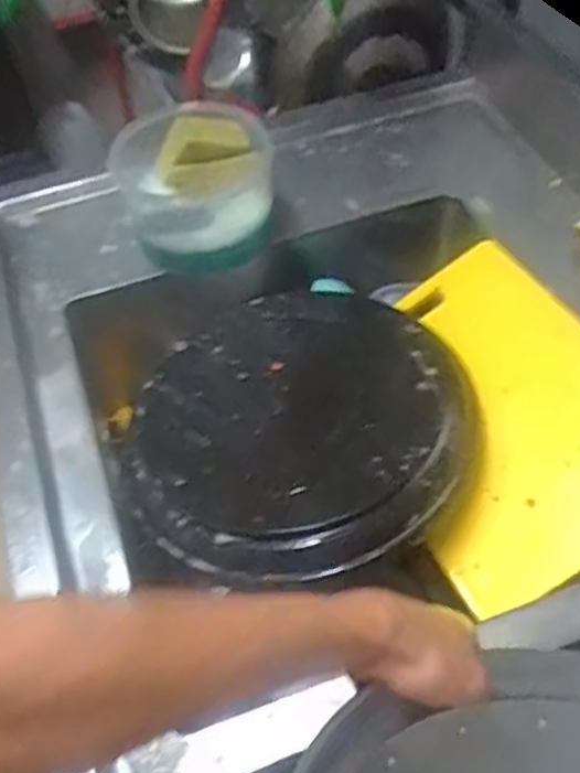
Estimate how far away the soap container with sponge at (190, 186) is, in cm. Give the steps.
Opposite edges: (190, 101), (190, 273)
Physical size ≈ 19.8 cm
Size in the image = 273 − 101 = 172 px
Focal length ≈ 740 px
Distance from the camera = focal length × physical size / size in the image = 740 × 19.8 / 172 = 85.2 cm
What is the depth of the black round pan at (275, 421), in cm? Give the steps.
Opposite edges: (122, 439), (474, 439)
Physical size ≈ 32.7 cm
Size in the image = 474 − 122 = 352 px
Distance from the camera = focal length × physical size / size in the image = 740 × 32.7 / 352 = 68.7 cm
